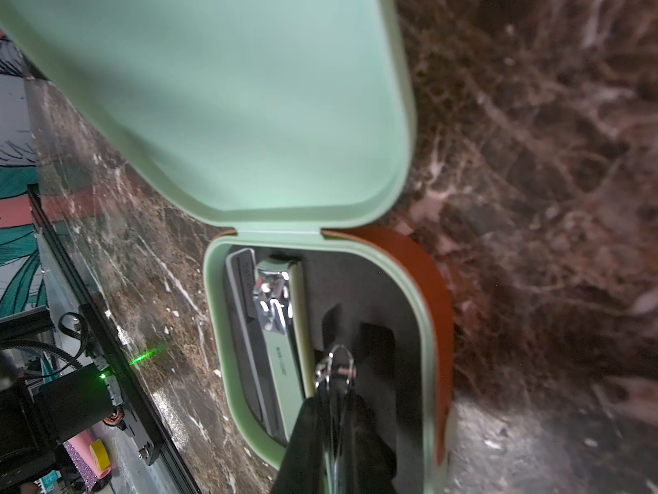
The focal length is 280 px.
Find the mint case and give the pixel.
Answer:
(235, 128)

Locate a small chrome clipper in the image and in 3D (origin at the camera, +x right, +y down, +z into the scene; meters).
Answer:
(334,369), at (0.002, 0.040, 0.095)

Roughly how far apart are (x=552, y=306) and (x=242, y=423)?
0.144 meters

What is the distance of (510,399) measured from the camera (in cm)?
8.1

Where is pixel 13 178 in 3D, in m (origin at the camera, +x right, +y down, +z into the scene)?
(-0.463, -0.093, 0.406)

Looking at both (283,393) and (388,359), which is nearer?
(388,359)

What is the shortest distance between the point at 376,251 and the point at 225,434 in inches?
7.91

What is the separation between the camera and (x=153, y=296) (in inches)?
8.83

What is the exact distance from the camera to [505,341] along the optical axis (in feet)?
0.259

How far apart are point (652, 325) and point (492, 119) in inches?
2.21

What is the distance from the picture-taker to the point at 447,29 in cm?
7.2

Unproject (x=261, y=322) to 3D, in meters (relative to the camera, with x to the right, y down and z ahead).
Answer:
(-0.026, 0.028, 0.107)

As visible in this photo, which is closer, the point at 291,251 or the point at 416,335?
the point at 416,335

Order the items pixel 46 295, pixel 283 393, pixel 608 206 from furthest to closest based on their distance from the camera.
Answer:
pixel 46 295, pixel 283 393, pixel 608 206

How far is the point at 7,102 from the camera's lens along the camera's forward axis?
0.353 metres

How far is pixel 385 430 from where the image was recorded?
9.0 cm

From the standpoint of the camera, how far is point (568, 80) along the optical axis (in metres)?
0.061

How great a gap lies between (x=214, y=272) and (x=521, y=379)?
121 millimetres

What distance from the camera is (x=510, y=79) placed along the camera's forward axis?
0.067 meters
